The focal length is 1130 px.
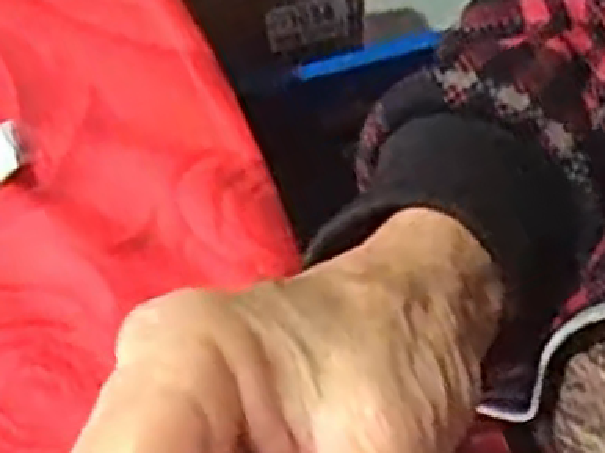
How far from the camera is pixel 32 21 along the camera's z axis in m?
0.430

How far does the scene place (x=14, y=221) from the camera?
1.214ft

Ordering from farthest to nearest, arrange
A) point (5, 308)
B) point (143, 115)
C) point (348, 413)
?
point (143, 115) > point (5, 308) > point (348, 413)

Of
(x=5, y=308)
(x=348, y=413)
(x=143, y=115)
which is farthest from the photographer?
(x=143, y=115)

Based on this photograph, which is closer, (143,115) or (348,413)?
(348,413)

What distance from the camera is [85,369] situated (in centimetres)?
34.4

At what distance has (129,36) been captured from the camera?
16.93 inches

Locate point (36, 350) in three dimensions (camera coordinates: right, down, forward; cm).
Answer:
(-8.2, 3.8, 34.7)

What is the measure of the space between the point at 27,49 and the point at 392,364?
251 mm

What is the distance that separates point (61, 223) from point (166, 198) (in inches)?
1.39

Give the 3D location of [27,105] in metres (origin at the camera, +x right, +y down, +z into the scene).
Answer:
(-0.098, -0.043, 0.403)

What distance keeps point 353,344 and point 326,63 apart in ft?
1.817

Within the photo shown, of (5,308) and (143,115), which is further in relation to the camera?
(143,115)

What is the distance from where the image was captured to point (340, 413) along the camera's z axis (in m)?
0.210

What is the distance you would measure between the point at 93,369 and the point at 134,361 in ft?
0.459

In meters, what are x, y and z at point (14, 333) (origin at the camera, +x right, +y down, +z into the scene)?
(-0.089, 0.033, 0.349)

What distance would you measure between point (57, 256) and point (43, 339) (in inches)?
1.14

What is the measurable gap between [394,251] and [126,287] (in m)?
0.125

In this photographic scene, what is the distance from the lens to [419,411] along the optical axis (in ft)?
0.700

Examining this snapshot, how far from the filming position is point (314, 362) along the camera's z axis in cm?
21.7

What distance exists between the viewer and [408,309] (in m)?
0.235

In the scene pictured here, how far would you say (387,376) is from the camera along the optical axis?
0.711ft
